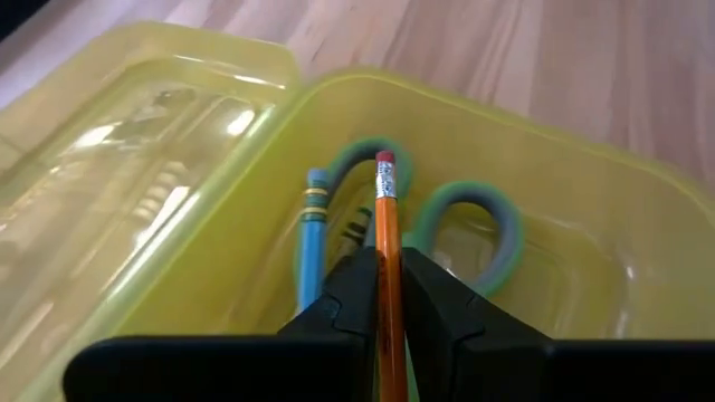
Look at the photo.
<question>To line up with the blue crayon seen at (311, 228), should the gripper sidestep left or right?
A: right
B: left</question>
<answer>B: left</answer>
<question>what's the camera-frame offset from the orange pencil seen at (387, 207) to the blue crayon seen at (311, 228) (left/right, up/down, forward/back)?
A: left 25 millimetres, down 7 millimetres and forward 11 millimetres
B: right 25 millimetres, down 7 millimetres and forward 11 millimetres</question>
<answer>A: left 25 millimetres, down 7 millimetres and forward 11 millimetres</answer>
